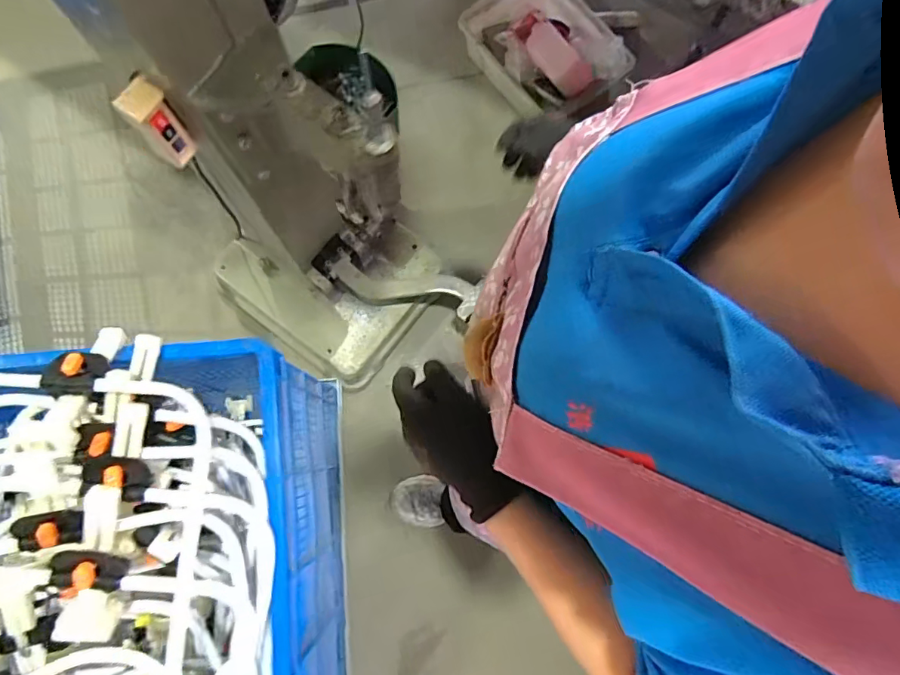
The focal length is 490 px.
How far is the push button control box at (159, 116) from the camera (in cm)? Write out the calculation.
Edges: (125, 86), (192, 160)
Real span ≈ 13.4 cm
Span in pixels = √((192 - 125)² + (160 - 86)²) = 100 px
Distance = focal length · real span / span in pixels = 490 · 13.4 / 100 = 65.7 cm
